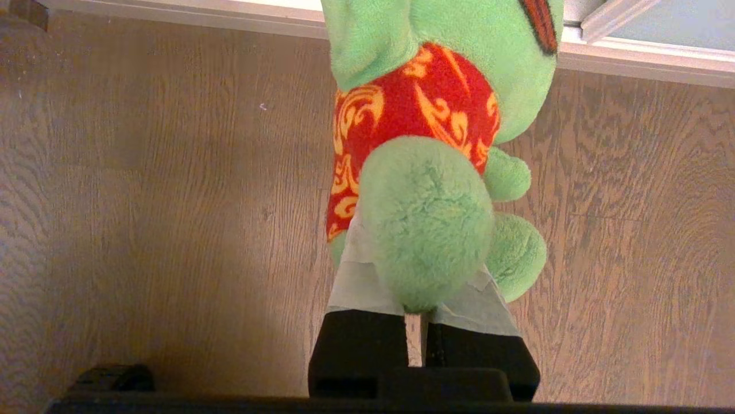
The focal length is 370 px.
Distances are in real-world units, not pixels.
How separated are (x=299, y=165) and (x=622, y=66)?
499 millimetres

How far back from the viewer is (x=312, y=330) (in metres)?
0.578

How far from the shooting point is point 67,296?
56.3cm

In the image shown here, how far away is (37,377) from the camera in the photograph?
0.568 metres

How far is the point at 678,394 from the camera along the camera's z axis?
2.025 feet

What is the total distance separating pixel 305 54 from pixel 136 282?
17.00 inches

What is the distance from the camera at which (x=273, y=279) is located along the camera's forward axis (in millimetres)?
573

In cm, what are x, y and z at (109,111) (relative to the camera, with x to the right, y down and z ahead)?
(-39.0, -14.4, 55.1)

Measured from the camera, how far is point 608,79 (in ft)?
1.866

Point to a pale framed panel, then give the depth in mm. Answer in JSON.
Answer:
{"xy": [677, 23], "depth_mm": 418}

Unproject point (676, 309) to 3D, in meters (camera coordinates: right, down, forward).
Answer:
(0.505, 0.166, 0.605)

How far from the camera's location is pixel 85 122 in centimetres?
55.0

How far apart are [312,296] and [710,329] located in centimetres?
65.6

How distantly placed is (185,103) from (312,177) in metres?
0.219

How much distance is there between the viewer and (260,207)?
0.566 m
